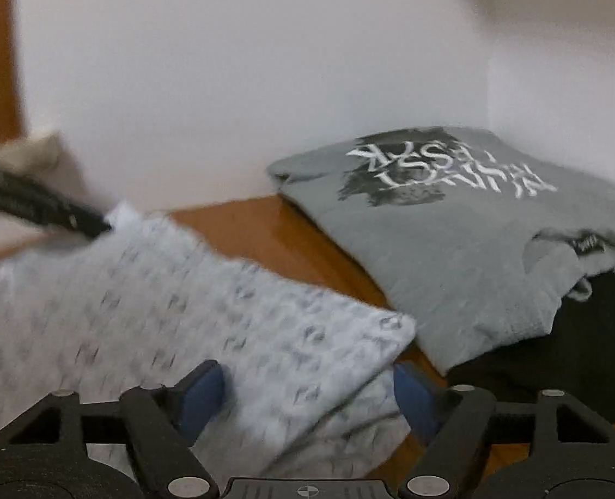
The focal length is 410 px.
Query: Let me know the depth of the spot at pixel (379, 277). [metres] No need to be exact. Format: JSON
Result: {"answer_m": 0.24}
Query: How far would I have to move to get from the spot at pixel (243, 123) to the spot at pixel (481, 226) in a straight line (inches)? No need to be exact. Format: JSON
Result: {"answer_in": 12}
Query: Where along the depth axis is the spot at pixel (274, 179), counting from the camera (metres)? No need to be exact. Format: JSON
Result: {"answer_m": 0.43}
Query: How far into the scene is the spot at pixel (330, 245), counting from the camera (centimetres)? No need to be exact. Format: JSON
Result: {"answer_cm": 33}
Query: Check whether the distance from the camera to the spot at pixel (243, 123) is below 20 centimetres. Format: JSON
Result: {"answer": false}
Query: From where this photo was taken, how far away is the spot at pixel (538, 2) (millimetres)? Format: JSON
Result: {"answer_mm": 380}
